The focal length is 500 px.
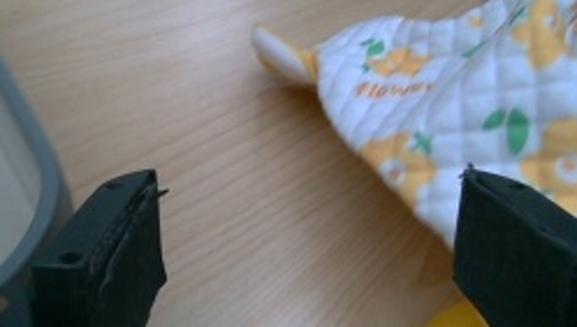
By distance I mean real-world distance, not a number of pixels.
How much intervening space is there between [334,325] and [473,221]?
11.8cm

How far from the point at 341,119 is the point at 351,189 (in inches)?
1.90

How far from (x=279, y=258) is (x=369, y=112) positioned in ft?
0.239

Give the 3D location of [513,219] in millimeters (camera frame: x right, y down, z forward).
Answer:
(37, 9, 86)

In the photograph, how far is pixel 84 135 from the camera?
0.251 m

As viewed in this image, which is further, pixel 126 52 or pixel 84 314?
pixel 126 52

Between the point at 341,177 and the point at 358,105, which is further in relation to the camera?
the point at 341,177

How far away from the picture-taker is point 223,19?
0.328m

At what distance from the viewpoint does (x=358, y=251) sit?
22.5 centimetres

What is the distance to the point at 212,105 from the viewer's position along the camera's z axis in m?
0.275

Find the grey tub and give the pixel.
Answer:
[15,147]

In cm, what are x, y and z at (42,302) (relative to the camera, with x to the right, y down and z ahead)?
(-3.4, 1.9, 6.6)

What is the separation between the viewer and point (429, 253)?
9.00 inches

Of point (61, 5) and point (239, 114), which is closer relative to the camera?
point (239, 114)

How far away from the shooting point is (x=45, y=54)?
289mm

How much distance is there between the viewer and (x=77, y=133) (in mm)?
252

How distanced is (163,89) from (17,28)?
10.8 cm

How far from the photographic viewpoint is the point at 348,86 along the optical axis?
22.2 centimetres
